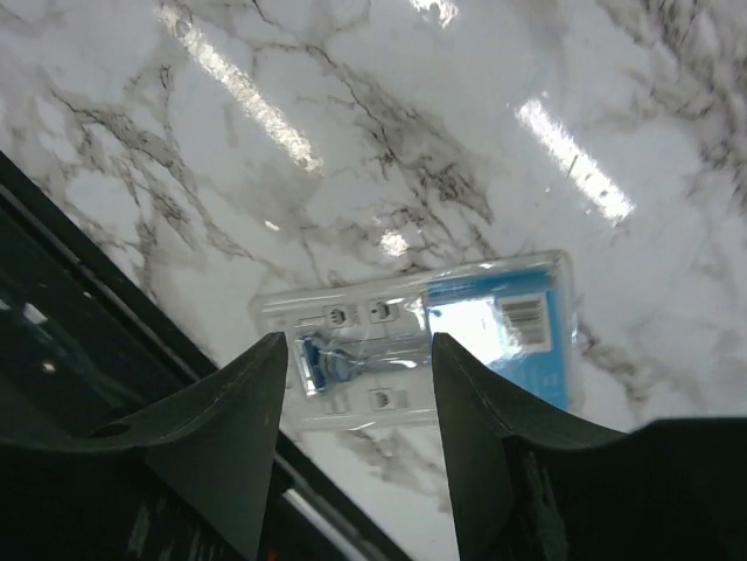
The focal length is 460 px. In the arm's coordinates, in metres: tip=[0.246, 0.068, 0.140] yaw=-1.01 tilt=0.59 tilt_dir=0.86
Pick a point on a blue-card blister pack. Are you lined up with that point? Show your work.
Blue-card blister pack: pixel (358, 339)
Going straight down, the gripper lands at: (408, 250)
Gap right in the picture ≈ -0.032 m
Gap up in the picture ≈ -0.060 m
Picture right, in the arm's axes = (cos(yaw), sin(yaw)) = (cos(-1.01), sin(-1.01)) = (0.532, -0.847)
Picture up, in the arm's axes = (-sin(yaw), cos(yaw)) = (0.847, 0.532)
Move = gap right * picture right + gap up * picture up = -0.032 * (0.532, -0.847) + (-0.060) * (0.847, 0.532) = (-0.068, -0.005) m
Target = tip + move = (0.246, 0.068) + (-0.068, -0.005) = (0.178, 0.063) m
Distance to move = sqrt((-0.068)^2 + (-0.005)^2) = 0.068 m
Lined up (within 0.02 m)? 0.068 >= 0.02, so no
